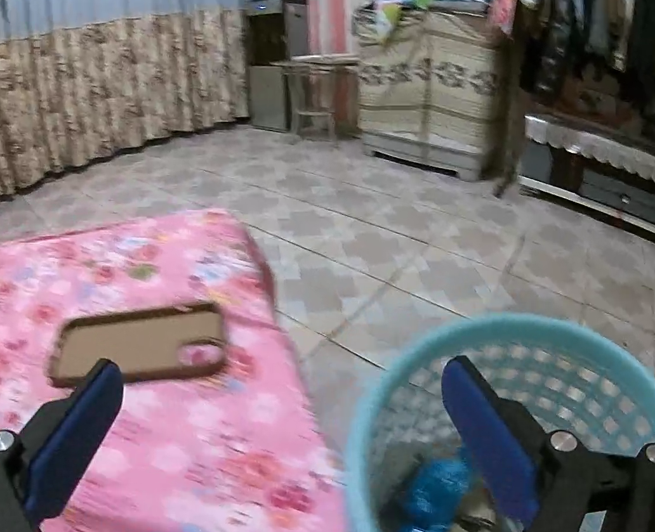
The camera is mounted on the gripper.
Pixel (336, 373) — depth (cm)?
87.1
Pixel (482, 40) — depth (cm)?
151.3
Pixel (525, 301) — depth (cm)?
109.2
